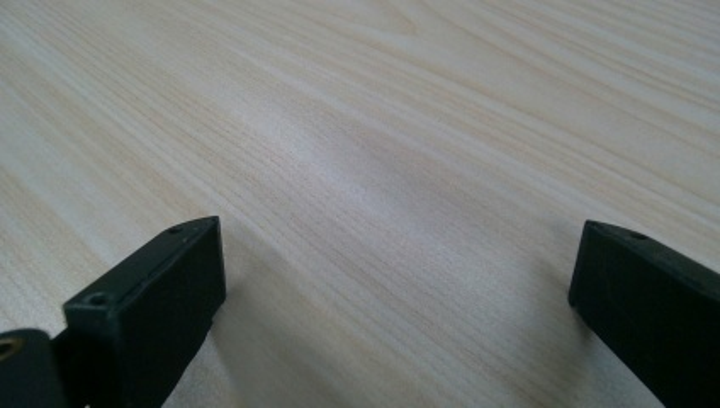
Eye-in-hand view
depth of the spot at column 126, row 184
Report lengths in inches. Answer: It's about 4.5 in away.
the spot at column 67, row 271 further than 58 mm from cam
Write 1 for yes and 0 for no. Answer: 1
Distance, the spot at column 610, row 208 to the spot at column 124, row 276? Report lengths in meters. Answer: Straight line: 0.124 m.
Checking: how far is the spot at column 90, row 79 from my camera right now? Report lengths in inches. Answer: It's roughly 5.3 in from the lens.
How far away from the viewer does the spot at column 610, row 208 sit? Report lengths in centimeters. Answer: 11.1 cm.
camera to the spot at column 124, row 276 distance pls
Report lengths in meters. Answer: Looks like 0.055 m.
